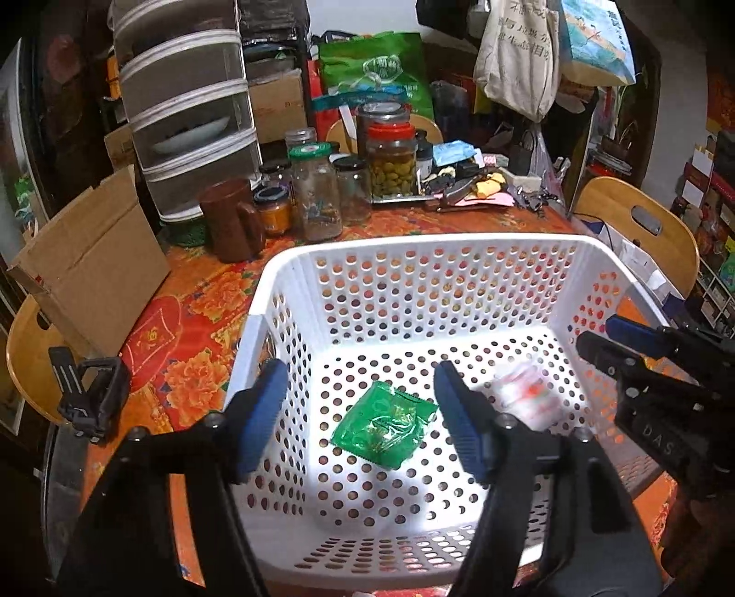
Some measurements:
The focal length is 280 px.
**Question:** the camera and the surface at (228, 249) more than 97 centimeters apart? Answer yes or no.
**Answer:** no

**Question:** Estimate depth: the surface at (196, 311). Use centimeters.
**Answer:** approximately 39.1 centimeters

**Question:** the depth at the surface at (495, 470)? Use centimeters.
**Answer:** approximately 5.9 centimeters

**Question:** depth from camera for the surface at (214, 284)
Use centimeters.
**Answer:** approximately 43.5 centimeters

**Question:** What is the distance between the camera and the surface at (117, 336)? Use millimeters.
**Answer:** approximately 330 millimeters

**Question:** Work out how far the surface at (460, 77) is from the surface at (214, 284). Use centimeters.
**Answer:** approximately 121.0 centimeters

